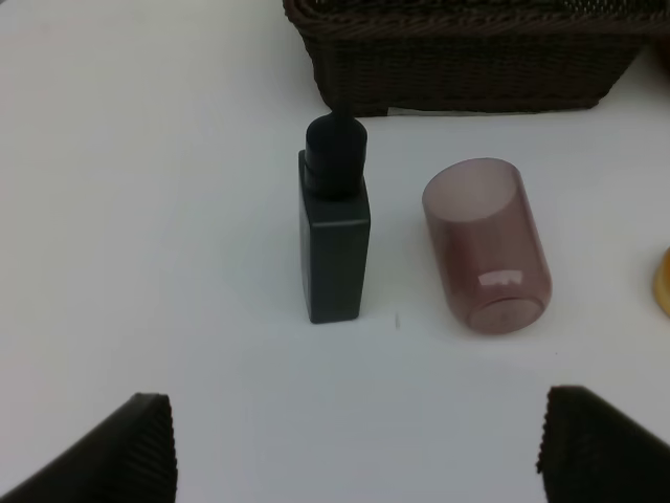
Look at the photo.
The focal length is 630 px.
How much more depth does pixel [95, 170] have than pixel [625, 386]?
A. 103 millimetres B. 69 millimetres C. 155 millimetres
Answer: A
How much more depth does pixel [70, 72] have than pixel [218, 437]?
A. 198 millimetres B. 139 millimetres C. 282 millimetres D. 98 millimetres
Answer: A
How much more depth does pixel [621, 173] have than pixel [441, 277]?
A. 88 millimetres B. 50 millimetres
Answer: A
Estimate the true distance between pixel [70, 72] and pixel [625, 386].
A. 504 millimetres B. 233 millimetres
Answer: A
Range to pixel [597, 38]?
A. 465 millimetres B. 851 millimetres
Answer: A
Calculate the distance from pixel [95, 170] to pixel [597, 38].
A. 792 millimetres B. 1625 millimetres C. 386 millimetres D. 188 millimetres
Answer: C
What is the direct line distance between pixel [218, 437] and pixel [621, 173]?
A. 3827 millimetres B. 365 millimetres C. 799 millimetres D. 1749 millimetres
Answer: B
